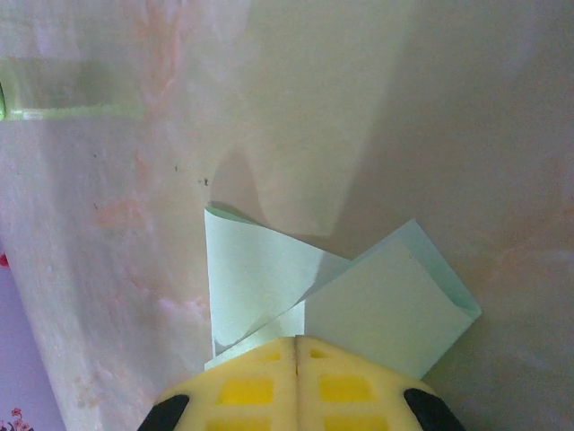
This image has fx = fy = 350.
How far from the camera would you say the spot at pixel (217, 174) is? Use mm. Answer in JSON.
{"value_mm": 101}
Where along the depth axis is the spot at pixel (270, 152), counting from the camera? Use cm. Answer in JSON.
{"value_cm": 8.5}
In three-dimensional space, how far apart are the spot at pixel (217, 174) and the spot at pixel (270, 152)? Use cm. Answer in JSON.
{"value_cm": 2.4}
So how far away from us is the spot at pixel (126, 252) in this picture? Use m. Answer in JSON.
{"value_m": 0.169}
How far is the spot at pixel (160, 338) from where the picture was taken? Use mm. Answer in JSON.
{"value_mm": 166}
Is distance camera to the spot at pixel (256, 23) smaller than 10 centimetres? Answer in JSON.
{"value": true}
